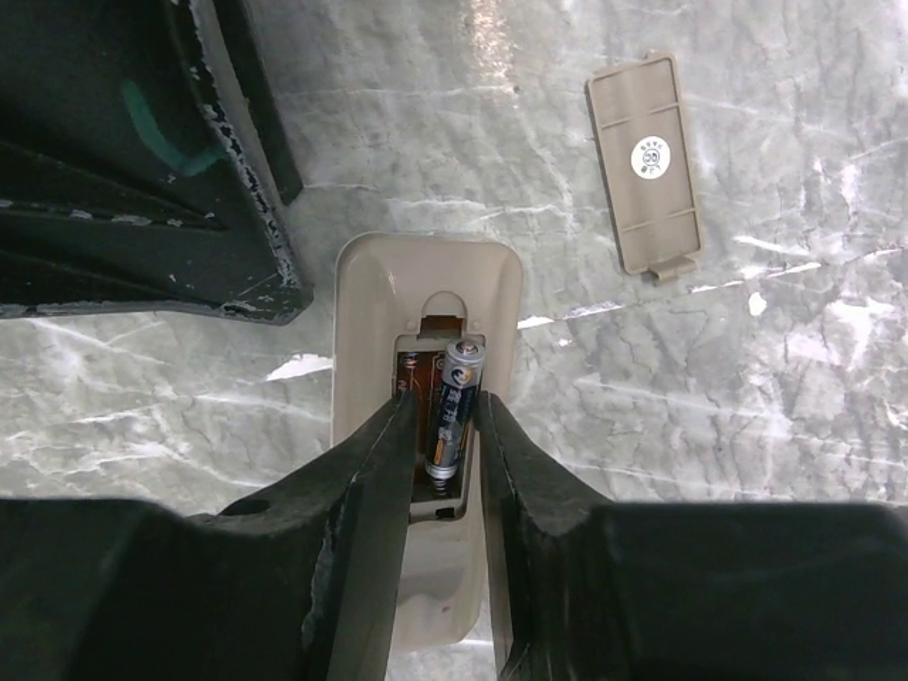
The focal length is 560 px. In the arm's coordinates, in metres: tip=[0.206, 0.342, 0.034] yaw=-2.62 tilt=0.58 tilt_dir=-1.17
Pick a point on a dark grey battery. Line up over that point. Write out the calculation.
Dark grey battery: pixel (464, 355)
Spot straight below the gripper: (444, 406)
Error right in the picture ≈ 0.005 m
Error up in the picture ≈ 0.016 m
Picture right, in the arm's axes = (cos(yaw), sin(yaw)) = (cos(-2.62), sin(-2.62)) = (-0.867, -0.498)
Picture up, in the arm's axes = (-sin(yaw), cos(yaw)) = (0.498, -0.867)
Move = error right × picture right + error up × picture up = 0.005 × (-0.867, -0.498) + 0.016 × (0.498, -0.867) = (0.004, -0.016) m
New position = tip + move = (0.206, 0.342) + (0.004, -0.016) = (0.210, 0.326) m
Distance to move = √(0.004² + (-0.016)²) = 0.016 m
Lined up already (within 0.02 m)? 0.016 < 0.02, so yes
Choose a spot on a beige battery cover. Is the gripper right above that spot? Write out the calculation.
Beige battery cover: pixel (634, 98)
Spot straight below the gripper: (444, 406)
Error right in the picture ≈ 0.053 m
Error up in the picture ≈ 0.079 m
Picture right, in the arm's axes = (cos(yaw), sin(yaw)) = (cos(-2.62), sin(-2.62)) = (-0.867, -0.498)
Picture up, in the arm's axes = (-sin(yaw), cos(yaw)) = (0.498, -0.867)
Move = error right × picture right + error up × picture up = 0.053 × (-0.867, -0.498) + 0.079 × (0.498, -0.867) = (-0.007, -0.095) m
New position = tip + move = (0.206, 0.342) + (-0.007, -0.095) = (0.199, 0.247) m
Distance to move = √((-0.007)² + (-0.095)²) = 0.095 m
Lined up (within 0.02 m)? 0.095 ≥ 0.02, so no
